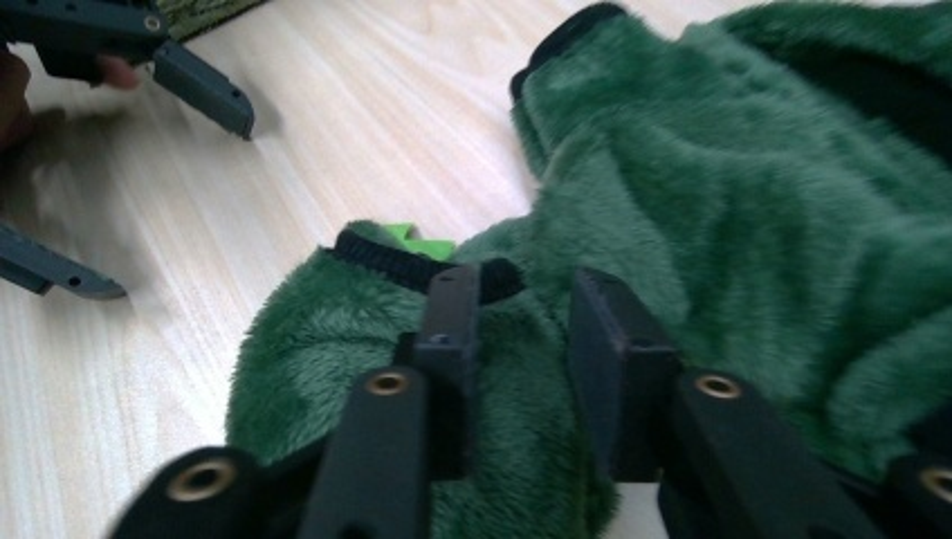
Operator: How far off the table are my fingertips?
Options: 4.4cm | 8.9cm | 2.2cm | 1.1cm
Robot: 4.4cm
